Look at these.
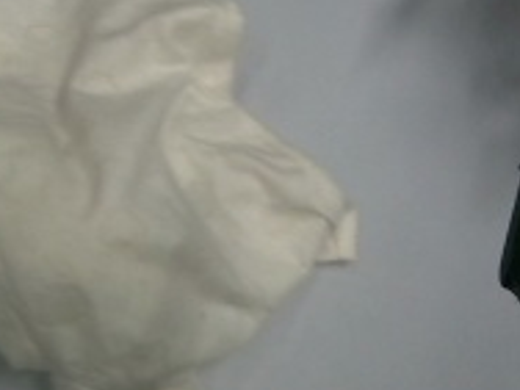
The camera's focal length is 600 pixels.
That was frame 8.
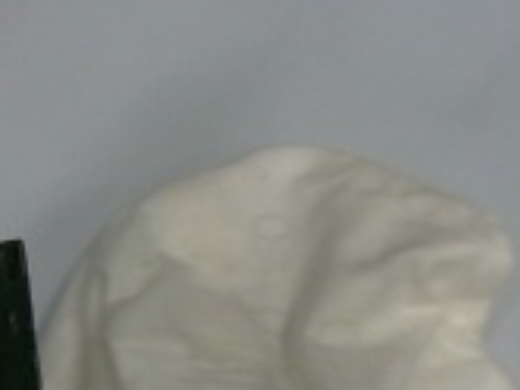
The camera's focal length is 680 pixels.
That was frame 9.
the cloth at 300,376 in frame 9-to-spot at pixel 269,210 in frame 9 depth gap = 4 centimetres
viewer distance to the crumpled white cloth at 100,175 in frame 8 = 22 centimetres
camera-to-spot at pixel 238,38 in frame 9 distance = 33 centimetres
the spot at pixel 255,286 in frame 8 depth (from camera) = 25 centimetres
